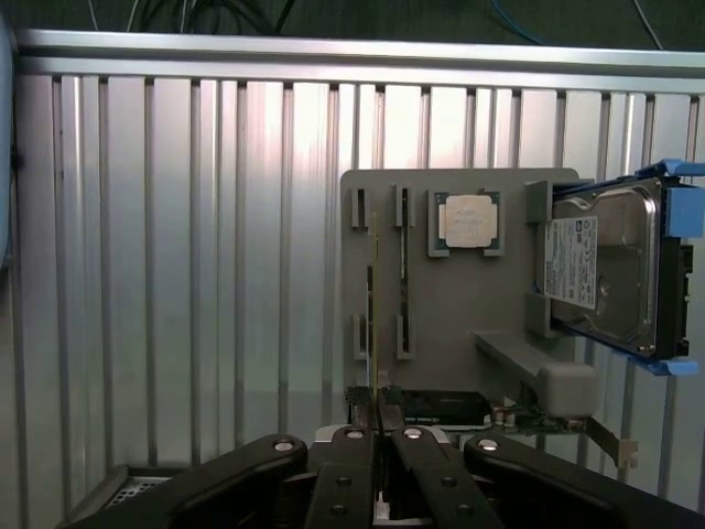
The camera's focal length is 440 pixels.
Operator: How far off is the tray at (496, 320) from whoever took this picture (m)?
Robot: I'd say 0.38 meters.
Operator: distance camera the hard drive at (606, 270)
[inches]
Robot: 11 inches from the camera.
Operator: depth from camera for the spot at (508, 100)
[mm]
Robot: Maybe 376 millimeters.
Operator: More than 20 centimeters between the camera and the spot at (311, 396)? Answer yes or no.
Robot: yes
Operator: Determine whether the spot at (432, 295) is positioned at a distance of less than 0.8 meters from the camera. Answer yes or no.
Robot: yes
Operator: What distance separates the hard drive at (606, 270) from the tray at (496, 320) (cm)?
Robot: Best guess: 12 centimeters.
